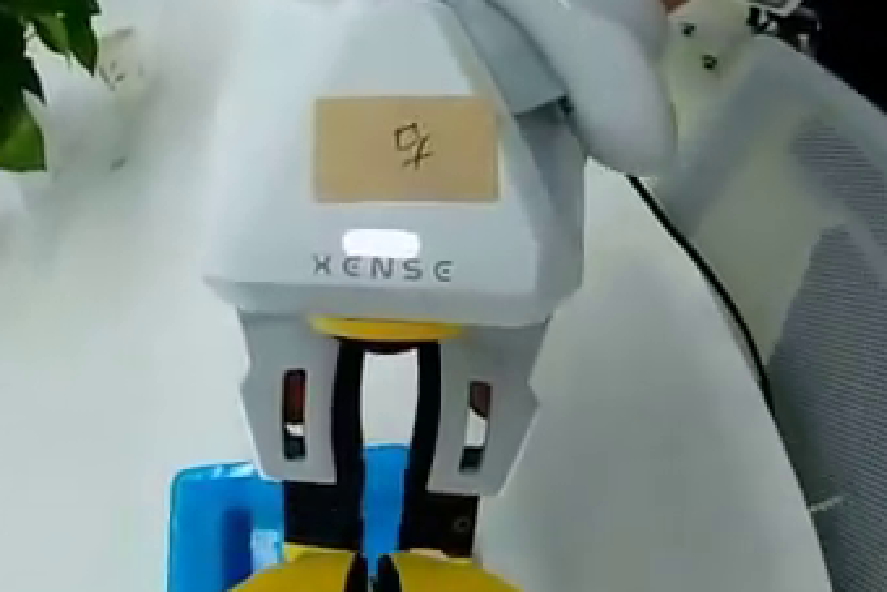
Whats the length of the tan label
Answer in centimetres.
about 2.6 centimeters
